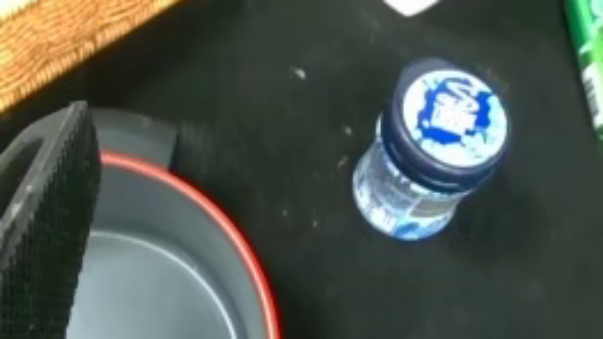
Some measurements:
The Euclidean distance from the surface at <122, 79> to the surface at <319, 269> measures 129 millimeters.
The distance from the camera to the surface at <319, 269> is 326 millimeters.
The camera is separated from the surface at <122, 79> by 350 millimeters.
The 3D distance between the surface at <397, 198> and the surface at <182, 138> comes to 104 millimeters.
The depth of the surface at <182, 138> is 340 millimeters.
